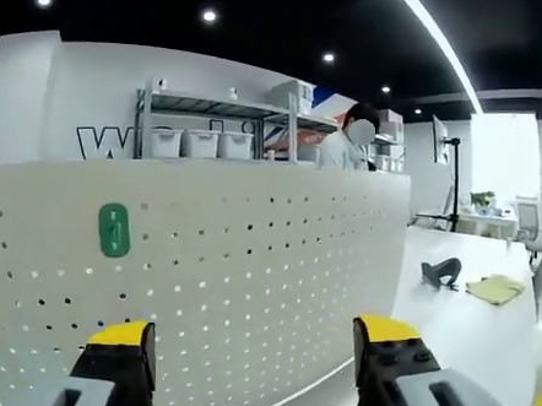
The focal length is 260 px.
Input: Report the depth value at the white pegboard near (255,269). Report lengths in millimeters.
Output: That's 268 mm.
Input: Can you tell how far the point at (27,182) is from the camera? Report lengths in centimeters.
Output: Depth: 13.1 cm.
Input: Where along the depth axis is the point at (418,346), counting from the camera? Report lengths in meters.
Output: The point at (418,346) sits about 0.068 m away.
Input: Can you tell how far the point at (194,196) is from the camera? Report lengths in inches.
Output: About 8.7 in from the camera.
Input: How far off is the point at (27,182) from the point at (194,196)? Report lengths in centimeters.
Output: Close to 14.7 cm.
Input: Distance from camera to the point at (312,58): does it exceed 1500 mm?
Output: yes
